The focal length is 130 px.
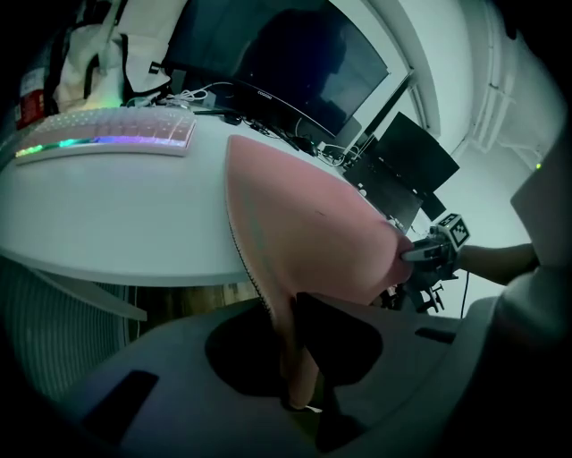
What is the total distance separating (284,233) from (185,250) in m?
0.086

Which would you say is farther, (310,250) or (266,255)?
(310,250)

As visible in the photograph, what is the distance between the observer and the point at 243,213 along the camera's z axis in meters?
0.123

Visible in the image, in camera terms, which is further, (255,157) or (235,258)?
(255,157)

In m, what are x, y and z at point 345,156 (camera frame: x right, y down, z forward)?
(0.331, -0.402, 0.671)

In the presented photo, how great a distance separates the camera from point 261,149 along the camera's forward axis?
0.758 feet

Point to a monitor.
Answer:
(278,72)

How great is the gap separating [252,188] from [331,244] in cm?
11.0

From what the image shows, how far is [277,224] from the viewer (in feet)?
0.437

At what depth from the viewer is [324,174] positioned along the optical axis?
1.102 feet

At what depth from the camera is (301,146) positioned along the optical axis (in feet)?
1.521

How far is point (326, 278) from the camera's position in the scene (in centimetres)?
12.8

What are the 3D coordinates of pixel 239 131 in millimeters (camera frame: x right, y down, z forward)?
(-119, -245, 289)

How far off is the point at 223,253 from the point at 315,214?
0.119m

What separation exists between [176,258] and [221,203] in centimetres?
6.7

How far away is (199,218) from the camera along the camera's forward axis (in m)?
0.099

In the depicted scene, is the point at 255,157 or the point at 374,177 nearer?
the point at 255,157

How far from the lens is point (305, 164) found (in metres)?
0.310
